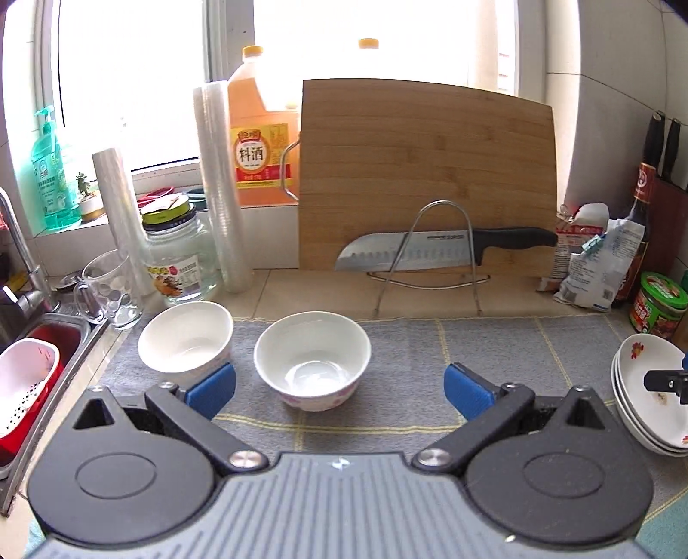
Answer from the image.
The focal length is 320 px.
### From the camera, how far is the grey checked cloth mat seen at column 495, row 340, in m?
0.361 metres.

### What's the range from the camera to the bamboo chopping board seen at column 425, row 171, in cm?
36.4 centimetres.

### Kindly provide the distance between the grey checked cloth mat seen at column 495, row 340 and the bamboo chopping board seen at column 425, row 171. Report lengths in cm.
22.4 centimetres.

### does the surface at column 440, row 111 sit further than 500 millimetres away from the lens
No.

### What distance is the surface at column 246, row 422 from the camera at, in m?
0.275 metres.

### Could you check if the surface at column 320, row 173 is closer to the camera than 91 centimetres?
Yes.

